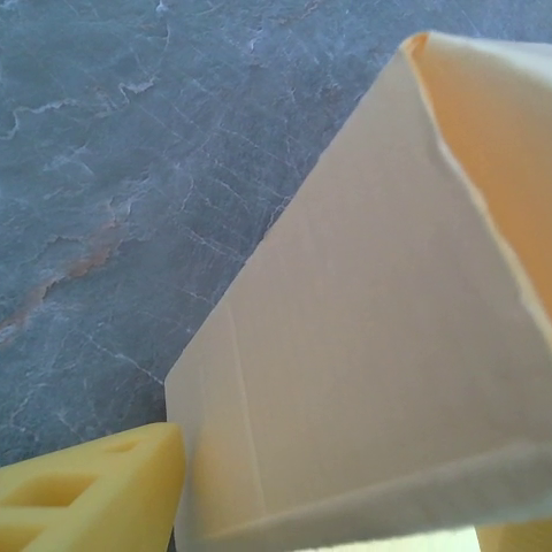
What's the vertical misalignment between the gripper heading and the paper box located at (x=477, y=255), seen in the wrist cam? Tell me briefly.
Around 5.4 cm up, I think.
side-to-side offset of the paper box from fingertips
Tell me briefly.
1.5 cm right to line up with the paper box.
